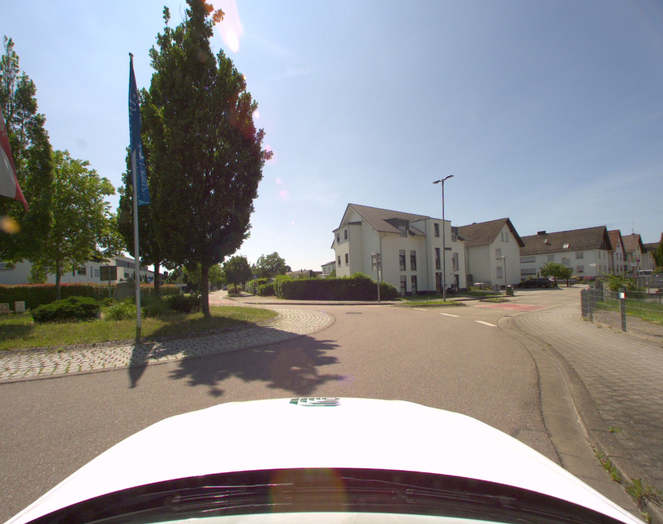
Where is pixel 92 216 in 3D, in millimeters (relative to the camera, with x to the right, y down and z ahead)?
(-19468, -3646, 24038)

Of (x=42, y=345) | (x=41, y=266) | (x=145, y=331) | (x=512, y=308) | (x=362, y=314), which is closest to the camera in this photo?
(x=42, y=345)

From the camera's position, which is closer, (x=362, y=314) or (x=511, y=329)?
(x=511, y=329)

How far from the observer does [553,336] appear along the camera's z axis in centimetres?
813

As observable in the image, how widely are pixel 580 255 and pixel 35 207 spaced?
8338 centimetres

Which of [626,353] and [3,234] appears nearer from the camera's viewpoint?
[626,353]

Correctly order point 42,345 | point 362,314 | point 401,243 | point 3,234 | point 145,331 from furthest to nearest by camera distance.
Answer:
1. point 401,243
2. point 362,314
3. point 3,234
4. point 145,331
5. point 42,345

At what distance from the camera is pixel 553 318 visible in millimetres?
12431

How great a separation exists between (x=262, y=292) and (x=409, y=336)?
3383 centimetres

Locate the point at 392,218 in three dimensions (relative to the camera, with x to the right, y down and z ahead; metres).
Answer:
(6.63, -4.63, 34.81)

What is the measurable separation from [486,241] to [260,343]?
47618 millimetres

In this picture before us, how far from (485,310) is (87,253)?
2992 centimetres

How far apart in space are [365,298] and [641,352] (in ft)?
70.4

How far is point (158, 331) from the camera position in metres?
7.83

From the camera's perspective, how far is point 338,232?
130 feet

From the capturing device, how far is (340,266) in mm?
38764

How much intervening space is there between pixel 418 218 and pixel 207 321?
3830 cm

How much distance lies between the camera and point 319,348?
21.9ft

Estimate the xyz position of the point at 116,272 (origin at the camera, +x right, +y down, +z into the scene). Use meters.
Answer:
(-19.74, 0.96, 26.88)

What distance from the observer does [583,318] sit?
39.2 feet

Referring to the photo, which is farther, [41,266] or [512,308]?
[41,266]

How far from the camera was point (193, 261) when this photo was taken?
1052cm

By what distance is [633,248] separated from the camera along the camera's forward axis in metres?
86.1
